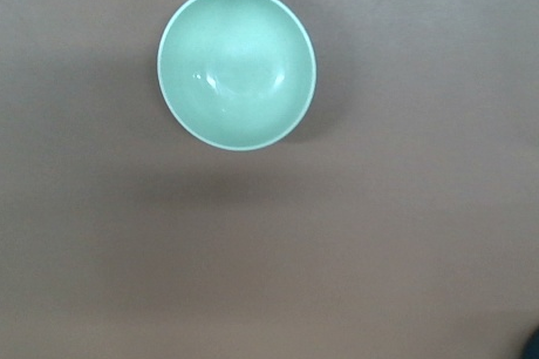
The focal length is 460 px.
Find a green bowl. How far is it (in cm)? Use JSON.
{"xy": [237, 61], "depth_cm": 42.3}
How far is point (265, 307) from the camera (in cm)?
54.0
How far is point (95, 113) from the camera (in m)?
0.46
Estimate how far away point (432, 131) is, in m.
0.45
